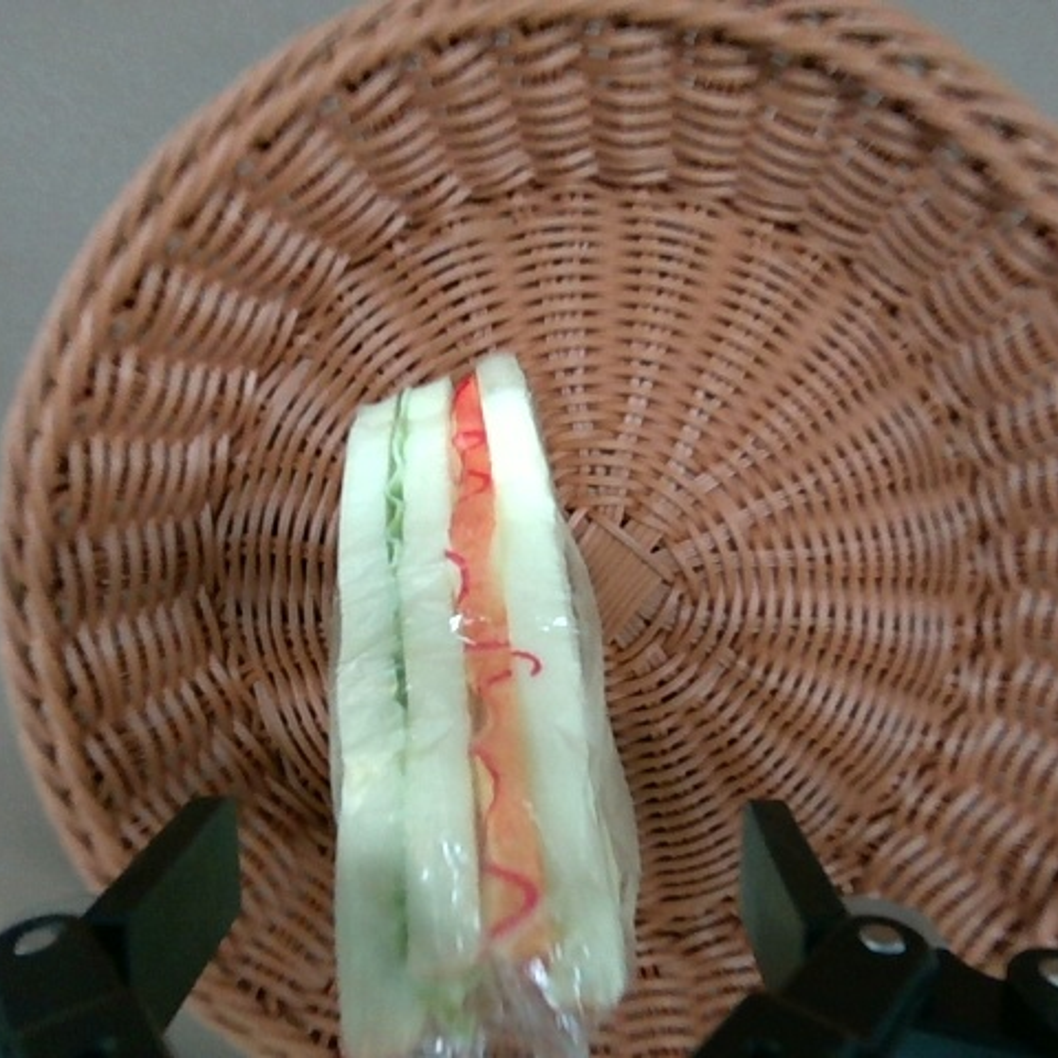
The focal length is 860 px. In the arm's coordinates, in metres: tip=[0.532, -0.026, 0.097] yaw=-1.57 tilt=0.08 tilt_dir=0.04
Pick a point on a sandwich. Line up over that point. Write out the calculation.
Sandwich: at (477, 728)
Where the gripper would land: (495, 814)
Gap right in the picture ≈ -0.002 m
Gap up in the picture ≈ 0.019 m
Picture right, in the arm's axes = (cos(yaw), sin(yaw)) = (cos(-1.57), sin(-1.57)) = (0.001, -1.000)
Picture up, in the arm's axes = (-sin(yaw), cos(yaw)) = (1.000, 0.001)
Move = gap right × picture right + gap up × picture up = -0.002 × (0.001, -1.000) + 0.019 × (1.000, 0.001) = (0.019, 0.002) m
New position = tip + move = (0.532, -0.026) + (0.019, 0.002) = (0.551, -0.024) m
Length of the move = √(0.019² + 0.002²) = 0.019 m
Lined up to begin with (within 0.02 m)? 0.019 < 0.02, so yes
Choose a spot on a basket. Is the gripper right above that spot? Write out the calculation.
Basket: at (904, 441)
Where the gripper would land: (495, 814)
Gap right in the picture ≈ 0.108 m
Gap up in the picture ≈ 0.072 m
Picture right, in the arm's axes = (cos(yaw), sin(yaw)) = (cos(-1.57), sin(-1.57)) = (0.001, -1.000)
Picture up, in the arm's axes = (-sin(yaw), cos(yaw)) = (1.000, 0.001)
Move = gap right × picture right + gap up × picture up = 0.108 × (0.001, -1.000) + 0.072 × (1.000, 0.001) = (0.072, -0.108) m
New position = tip + move = (0.532, -0.026) + (0.072, -0.108) = (0.604, -0.134) m
Length of the move = √(0.072² + (-0.108)²) = 0.130 m
Lined up (within 0.02 m)? 0.130 ≥ 0.02, so no
